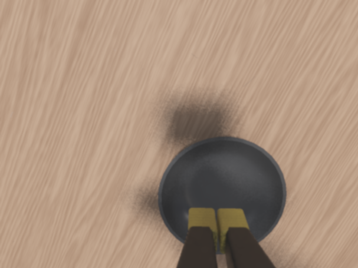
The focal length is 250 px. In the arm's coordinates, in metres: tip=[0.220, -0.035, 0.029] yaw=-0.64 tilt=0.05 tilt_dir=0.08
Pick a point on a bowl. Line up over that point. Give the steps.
Bowl: pixel (223, 185)
Where the gripper would land: (200, 147)
Error right in the picture ≈ 0.023 m
Error up in the picture ≈ -0.040 m
Picture right, in the arm's axes = (cos(yaw), sin(yaw)) = (cos(-0.64), sin(-0.64)) = (0.802, -0.597)
Picture up, in the arm's axes = (-sin(yaw), cos(yaw)) = (0.597, 0.802)
Move = error right × picture right + error up × picture up = 0.023 × (0.802, -0.597) + (-0.040) × (0.597, 0.802) = (-0.005, -0.046) m
Goal = tip + move = (0.220, -0.035) + (-0.005, -0.046) = (0.215, -0.081) m
Length of the move = √((-0.005)² + (-0.046)²) = 0.046 m
Lined up before moving (within 0.02 m)? 0.046 ≥ 0.02, so no
